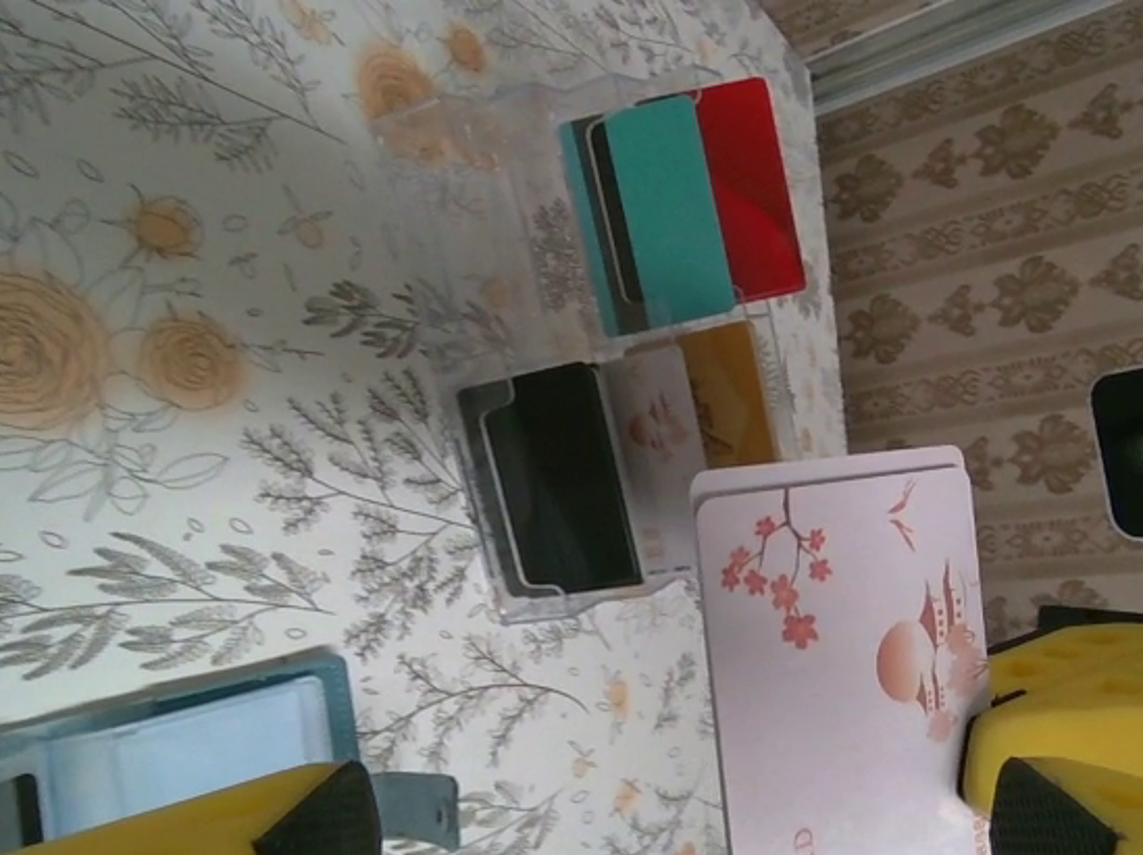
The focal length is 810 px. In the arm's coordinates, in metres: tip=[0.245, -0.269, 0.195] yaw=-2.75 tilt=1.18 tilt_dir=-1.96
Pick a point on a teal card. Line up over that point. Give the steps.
Teal card: at (671, 209)
Spot straight below the gripper: (29, 766)
Offset right in the picture: about 0.154 m
Offset up in the picture: about 0.203 m
Picture right, in the arm's axes = (cos(yaw), sin(yaw)) = (cos(-2.75), sin(-2.75)) = (-0.924, -0.382)
Picture up, in the arm's axes = (-sin(yaw), cos(yaw)) = (0.382, -0.924)
Move = offset right * picture right + offset up * picture up = 0.154 * (-0.924, -0.382) + 0.203 * (0.382, -0.924) = (-0.065, -0.246) m
Target = tip + move = (0.245, -0.269) + (-0.065, -0.246) = (0.180, -0.515) m
Length of the move = sqrt((-0.065)^2 + (-0.246)^2) = 0.254 m
Lined up before the move (within 0.02 m)? 0.254 >= 0.02, so no
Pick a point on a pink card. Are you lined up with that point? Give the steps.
Pink card: at (829, 666)
Spot straight below the gripper: (29, 766)
Offset right in the picture: about 0.032 m
Offset up in the picture: about 0.016 m
Picture right, in the arm's axes = (cos(yaw), sin(yaw)) = (cos(-2.75), sin(-2.75)) = (-0.924, -0.382)
Picture up, in the arm's axes = (-sin(yaw), cos(yaw)) = (0.382, -0.924)
Move = offset right * picture right + offset up * picture up = 0.032 * (-0.924, -0.382) + 0.016 * (0.382, -0.924) = (-0.023, -0.027) m
Target = tip + move = (0.245, -0.269) + (-0.023, -0.027) = (0.222, -0.296) m
Length of the move = sqrt((-0.023)^2 + (-0.027)^2) = 0.035 m
Lined up (within 0.02 m)? 0.035 >= 0.02, so no
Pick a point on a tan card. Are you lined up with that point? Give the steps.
Tan card: at (727, 392)
Spot straight below the gripper: (29, 766)
Offset right in the picture: about 0.185 m
Offset up in the picture: about 0.134 m
Picture right, in the arm's axes = (cos(yaw), sin(yaw)) = (cos(-2.75), sin(-2.75)) = (-0.924, -0.382)
Picture up, in the arm's axes = (-sin(yaw), cos(yaw)) = (0.382, -0.924)
Move = offset right * picture right + offset up * picture up = 0.185 * (-0.924, -0.382) + 0.134 * (0.382, -0.924) = (-0.120, -0.194) m
Target = tip + move = (0.245, -0.269) + (-0.120, -0.194) = (0.125, -0.463) m
Length of the move = sqrt((-0.120)^2 + (-0.194)^2) = 0.228 m
Lined up (within 0.02 m)? 0.228 >= 0.02, so no
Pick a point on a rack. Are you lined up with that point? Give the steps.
Rack: at (542, 548)
Spot straight below the gripper: (29, 766)
Offset right in the picture: about 0.151 m
Offset up in the picture: about 0.073 m
Picture right, in the arm's axes = (cos(yaw), sin(yaw)) = (cos(-2.75), sin(-2.75)) = (-0.924, -0.382)
Picture up, in the arm's axes = (-sin(yaw), cos(yaw)) = (0.382, -0.924)
Move = offset right * picture right + offset up * picture up = 0.151 * (-0.924, -0.382) + 0.073 * (0.382, -0.924) = (-0.112, -0.125) m
Target = tip + move = (0.245, -0.269) + (-0.112, -0.125) = (0.133, -0.394) m
Length of the move = sqrt((-0.112)^2 + (-0.125)^2) = 0.168 m
Lined up (within 0.02 m)? 0.168 >= 0.02, so no
